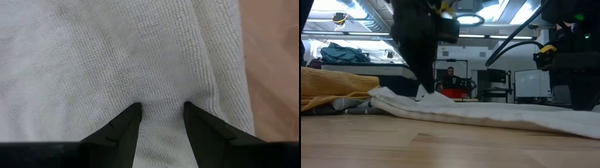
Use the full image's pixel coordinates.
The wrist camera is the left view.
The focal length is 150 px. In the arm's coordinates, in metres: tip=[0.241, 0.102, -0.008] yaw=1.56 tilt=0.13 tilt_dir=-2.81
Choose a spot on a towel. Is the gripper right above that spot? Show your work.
Towel: at (117, 55)
Going straight down, the gripper lands at: (163, 110)
Offset right in the image ≈ -0.032 m
Offset up in the image ≈ 0.038 m
Image right, in the arm's axes = (cos(yaw), sin(yaw)) = (cos(1.56), sin(1.56)) = (0.011, 1.000)
Image up, in the arm's axes = (-sin(yaw), cos(yaw)) = (-1.000, 0.011)
Move = offset right * image right + offset up * image up = -0.032 * (0.011, 1.000) + 0.038 * (-1.000, 0.011) = (-0.038, -0.032) m
Goal = tip + move = (0.241, 0.102) + (-0.038, -0.032) = (0.203, 0.070) m
Length of the move = sqrt((-0.038)^2 + (-0.032)^2) = 0.050 m
Lined up (within 0.02 m)? 0.050 >= 0.02, so no
